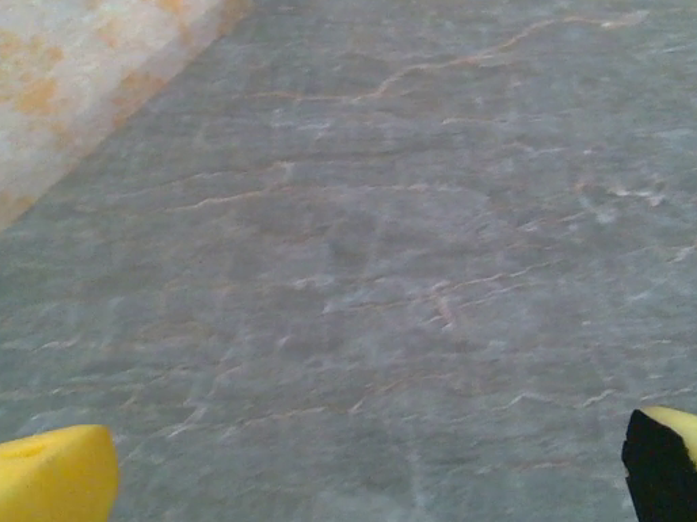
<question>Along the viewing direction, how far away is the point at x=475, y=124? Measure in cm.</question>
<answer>28.1 centimetres</answer>
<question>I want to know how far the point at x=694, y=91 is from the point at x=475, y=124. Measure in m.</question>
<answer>0.120 metres</answer>
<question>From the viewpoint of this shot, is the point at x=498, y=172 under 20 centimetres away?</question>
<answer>Nope</answer>
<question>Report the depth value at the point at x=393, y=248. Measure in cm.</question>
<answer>23.0 centimetres</answer>
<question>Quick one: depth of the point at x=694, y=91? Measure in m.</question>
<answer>0.276 metres</answer>
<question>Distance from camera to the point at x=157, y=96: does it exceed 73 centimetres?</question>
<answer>Nope</answer>
